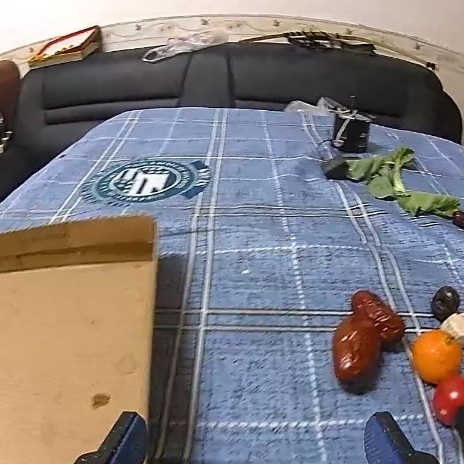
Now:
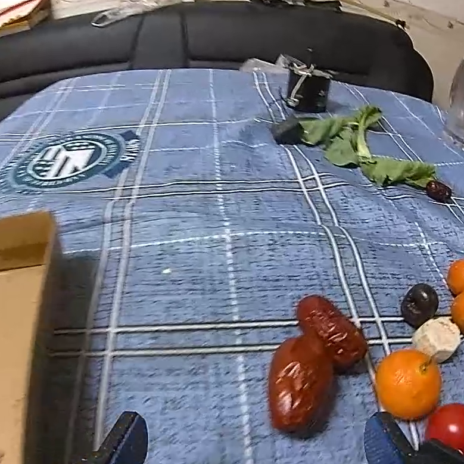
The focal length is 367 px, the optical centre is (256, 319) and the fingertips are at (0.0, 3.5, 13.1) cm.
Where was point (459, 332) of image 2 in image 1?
out of view
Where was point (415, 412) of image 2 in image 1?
[441, 375]
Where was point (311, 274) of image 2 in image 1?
[359, 279]
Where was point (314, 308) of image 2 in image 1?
[364, 298]
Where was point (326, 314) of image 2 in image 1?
[374, 303]
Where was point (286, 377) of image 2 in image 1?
[347, 340]
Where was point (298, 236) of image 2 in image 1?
[349, 250]
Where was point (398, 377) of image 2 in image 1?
[429, 347]
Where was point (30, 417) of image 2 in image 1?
[143, 370]
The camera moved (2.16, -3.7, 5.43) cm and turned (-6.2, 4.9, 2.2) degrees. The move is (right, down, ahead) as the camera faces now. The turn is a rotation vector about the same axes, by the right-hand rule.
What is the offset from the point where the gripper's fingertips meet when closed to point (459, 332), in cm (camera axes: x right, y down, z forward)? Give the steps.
In image 1: out of view, so can't triangulate
Estimated depth ≈ 19.6 cm
Right of the camera ≈ 12.2 cm
Down from the camera ≈ 0.8 cm
Offset = (right, down, depth) - fingertips = (12.2, 0.8, 19.6) - (0.0, 3.5, 13.1) = (12.2, -2.7, 6.5) cm
Would the fingertips close on that exact spot? no
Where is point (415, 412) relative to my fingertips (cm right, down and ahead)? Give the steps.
In image 1: (441, 375)
Lens distortion: large, but it has little effect on this depth
With the camera's turn undone = (441, 375) rotated by (6.2, -4.9, -2.2) degrees = (403, 327)
Parallax in y = 327 - 412 = -85 px
Pixels from centre = 327 - 319 = 8 px
Depth = (focal length · move down - pixels from centre · move ahead) / parallax = (367 · (-3.7) - 8 · 5.43) / (-85) = (-1357.9 - 43.44) / (-85) = -1401.34 / (-85) = 16.5 cm
Right of the camera ≈ 7.8 cm
Down from the camera ≈ 4.6 cm
Offset = (right, down, depth) - fingertips = (7.8, 4.6, 16.5) - (0.0, 3.5, 13.1) = (7.8, 1.1, 3.4) cm
Would the fingertips close on that exact spot? no
